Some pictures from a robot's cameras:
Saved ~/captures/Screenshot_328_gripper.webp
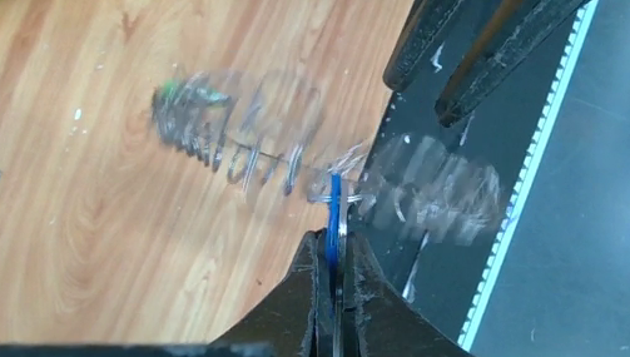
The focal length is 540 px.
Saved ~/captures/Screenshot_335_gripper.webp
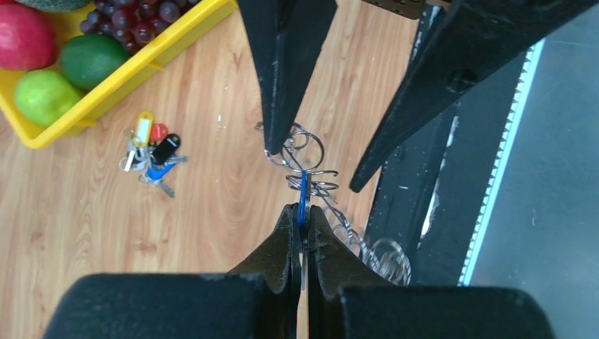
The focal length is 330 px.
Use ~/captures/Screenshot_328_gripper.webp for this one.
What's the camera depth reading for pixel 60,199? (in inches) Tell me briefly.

Somewhere near 15.8 in.

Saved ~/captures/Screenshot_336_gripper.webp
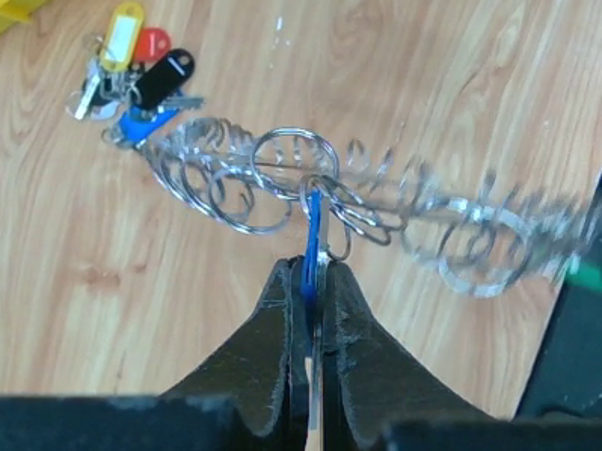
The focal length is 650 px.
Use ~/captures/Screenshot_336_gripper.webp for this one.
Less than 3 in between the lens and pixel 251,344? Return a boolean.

false

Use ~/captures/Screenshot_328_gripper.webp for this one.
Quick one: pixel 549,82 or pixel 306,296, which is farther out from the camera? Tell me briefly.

Pixel 549,82 is the more distant one.

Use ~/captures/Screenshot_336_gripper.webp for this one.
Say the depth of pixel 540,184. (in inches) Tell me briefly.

The camera is 14.8 in from pixel 540,184.

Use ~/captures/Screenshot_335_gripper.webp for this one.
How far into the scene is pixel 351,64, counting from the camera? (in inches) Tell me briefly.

It's roughly 15.2 in from the lens.

